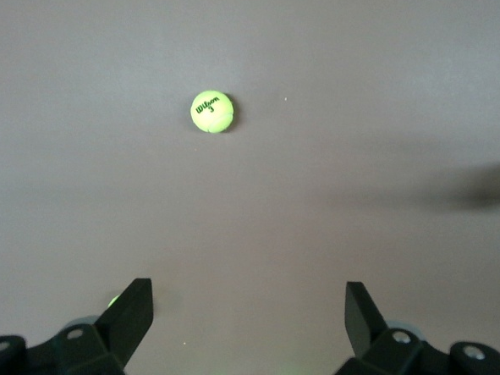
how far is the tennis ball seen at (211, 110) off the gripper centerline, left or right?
About 82 mm to the left.

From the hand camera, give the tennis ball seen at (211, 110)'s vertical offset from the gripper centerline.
Jog 133 mm up.

